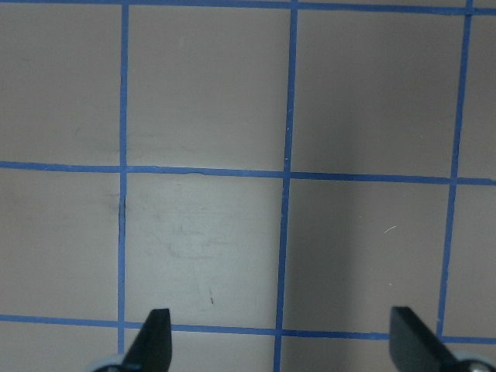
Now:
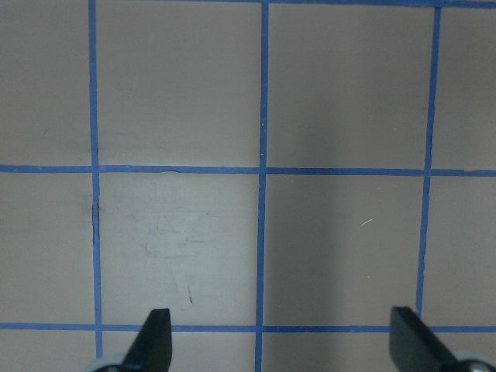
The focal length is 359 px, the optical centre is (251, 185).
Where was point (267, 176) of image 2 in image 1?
[291, 180]
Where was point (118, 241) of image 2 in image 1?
[142, 240]
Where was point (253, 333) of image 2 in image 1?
[273, 336]
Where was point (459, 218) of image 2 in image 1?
[485, 227]
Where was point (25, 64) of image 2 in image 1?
[60, 66]
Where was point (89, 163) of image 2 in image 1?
[117, 164]
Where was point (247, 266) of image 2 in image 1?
[268, 270]
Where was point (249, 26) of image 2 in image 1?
[278, 32]
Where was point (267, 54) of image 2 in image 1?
[294, 60]
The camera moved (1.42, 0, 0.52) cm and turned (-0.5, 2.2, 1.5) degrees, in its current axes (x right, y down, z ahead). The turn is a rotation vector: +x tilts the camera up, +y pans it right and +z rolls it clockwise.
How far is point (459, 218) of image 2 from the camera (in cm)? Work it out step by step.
In image 1: (485, 227)
Lens distortion: small
Corrected for the turn = (485, 227) rotated by (0.5, -2.2, -1.5) degrees = (467, 217)
Parallax in x = 467 - 459 = 8 px, too small to triangulate
Estimated depth ≈ 53.2 cm
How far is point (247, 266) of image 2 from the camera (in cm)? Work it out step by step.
In image 1: (268, 270)
Lens distortion: small
Corrected for the turn = (268, 270) rotated by (0.5, -2.2, -1.5) degrees = (256, 266)
Parallax in x = 256 - 247 = 9 px, too small to triangulate
Estimated depth ≈ 53.3 cm
